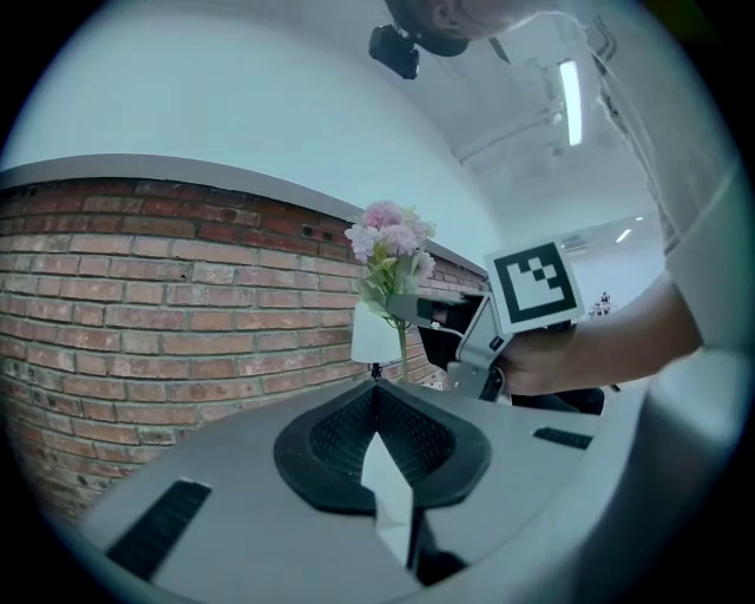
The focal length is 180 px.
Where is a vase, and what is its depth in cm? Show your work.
Location: (373, 333)
Opposite edges: (353, 332), (398, 332)
Span in pixels = 398 - 353 = 45 px
True span ≈ 13.0 cm
Distance = focal length * true span / span in pixels = 180 * 13.0 / 45 = 52.0 cm
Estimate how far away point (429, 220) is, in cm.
82.8
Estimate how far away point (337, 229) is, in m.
0.63
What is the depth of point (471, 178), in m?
1.82
